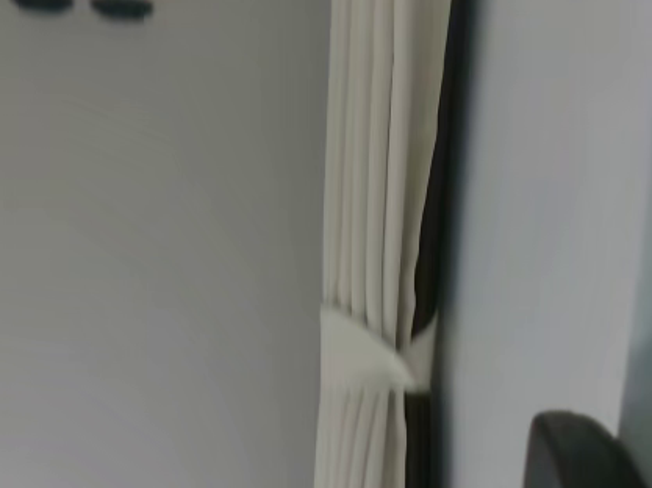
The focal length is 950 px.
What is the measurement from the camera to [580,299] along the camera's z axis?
671 mm

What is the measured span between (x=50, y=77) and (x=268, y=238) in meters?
0.314

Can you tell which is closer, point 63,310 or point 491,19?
point 491,19

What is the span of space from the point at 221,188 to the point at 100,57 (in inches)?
8.09

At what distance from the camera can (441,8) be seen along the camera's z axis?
0.874 metres

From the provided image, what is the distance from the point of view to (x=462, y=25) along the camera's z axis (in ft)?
3.027

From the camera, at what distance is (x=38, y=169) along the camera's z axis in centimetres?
110.2

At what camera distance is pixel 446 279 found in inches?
37.03

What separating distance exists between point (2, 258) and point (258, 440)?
0.375m

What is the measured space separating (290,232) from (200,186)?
0.396ft

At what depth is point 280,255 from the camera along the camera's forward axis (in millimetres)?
1158

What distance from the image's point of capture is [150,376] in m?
1.137

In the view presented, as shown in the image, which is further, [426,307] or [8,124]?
[8,124]

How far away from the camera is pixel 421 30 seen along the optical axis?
2.856 feet

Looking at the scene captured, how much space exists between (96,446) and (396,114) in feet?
1.813

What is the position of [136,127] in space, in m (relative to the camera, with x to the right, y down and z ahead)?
(-0.222, -0.137, 1.120)

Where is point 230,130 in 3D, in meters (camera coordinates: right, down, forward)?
(-0.114, -0.136, 1.140)

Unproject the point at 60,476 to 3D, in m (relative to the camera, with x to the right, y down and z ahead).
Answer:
(-0.315, 0.276, 1.122)

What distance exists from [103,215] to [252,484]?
14.74 inches

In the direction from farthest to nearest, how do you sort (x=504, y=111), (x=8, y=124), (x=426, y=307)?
(x=8, y=124), (x=426, y=307), (x=504, y=111)

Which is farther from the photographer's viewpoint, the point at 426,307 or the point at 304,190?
the point at 304,190

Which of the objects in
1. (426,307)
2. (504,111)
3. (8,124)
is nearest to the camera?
(504,111)

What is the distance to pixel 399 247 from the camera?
897mm
